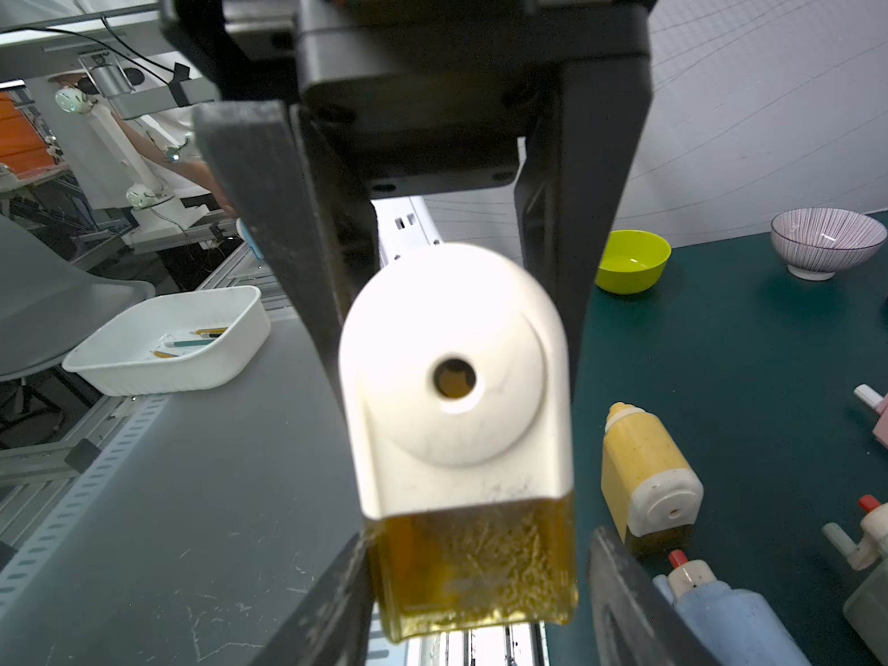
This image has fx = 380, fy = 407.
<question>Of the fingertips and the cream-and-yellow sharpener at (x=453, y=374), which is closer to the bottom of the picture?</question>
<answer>the fingertips</answer>
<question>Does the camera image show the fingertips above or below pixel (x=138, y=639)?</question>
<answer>above</answer>
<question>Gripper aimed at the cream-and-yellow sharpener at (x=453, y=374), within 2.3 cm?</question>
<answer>no</answer>
